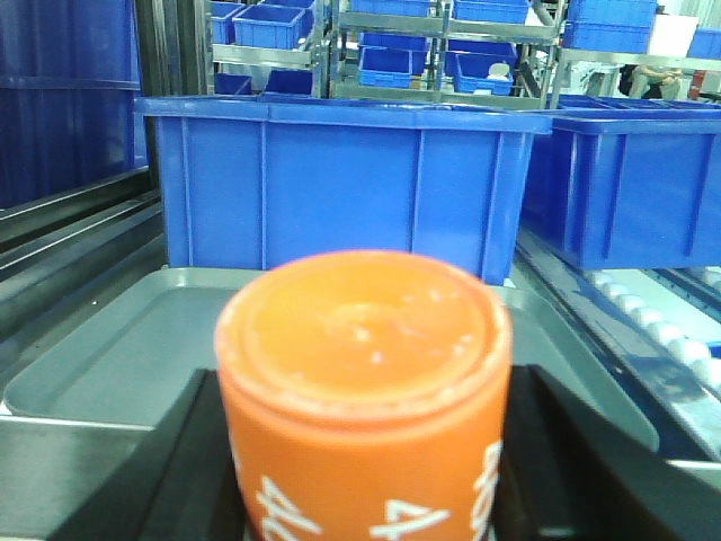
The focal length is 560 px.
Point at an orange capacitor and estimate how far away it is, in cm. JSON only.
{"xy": [363, 383], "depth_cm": 7.2}
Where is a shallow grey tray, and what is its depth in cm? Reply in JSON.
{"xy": [101, 366], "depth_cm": 37.0}
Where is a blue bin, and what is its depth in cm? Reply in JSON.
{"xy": [338, 180], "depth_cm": 49.0}
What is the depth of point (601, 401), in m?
0.35
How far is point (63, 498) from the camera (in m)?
0.26
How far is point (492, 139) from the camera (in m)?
0.48
